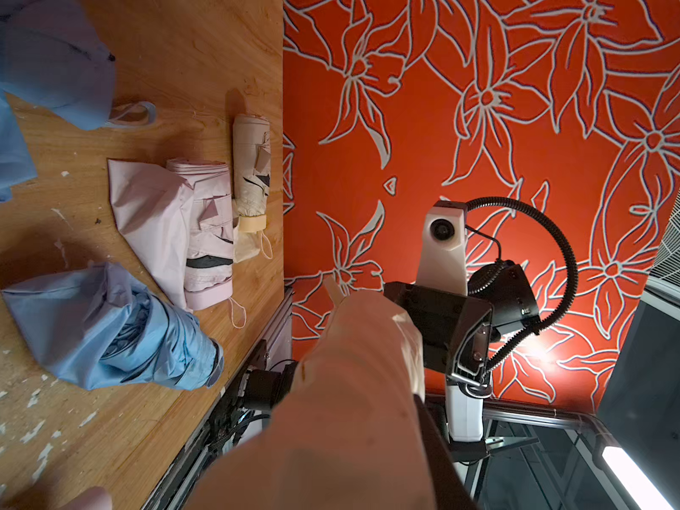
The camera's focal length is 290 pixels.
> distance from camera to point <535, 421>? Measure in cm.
80.5 centimetres
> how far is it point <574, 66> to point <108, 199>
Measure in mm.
856 millimetres
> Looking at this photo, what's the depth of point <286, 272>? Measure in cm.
82.6 centimetres
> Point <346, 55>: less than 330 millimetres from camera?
No
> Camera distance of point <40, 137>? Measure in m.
0.194 metres
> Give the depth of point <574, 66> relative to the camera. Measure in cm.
58.7 centimetres
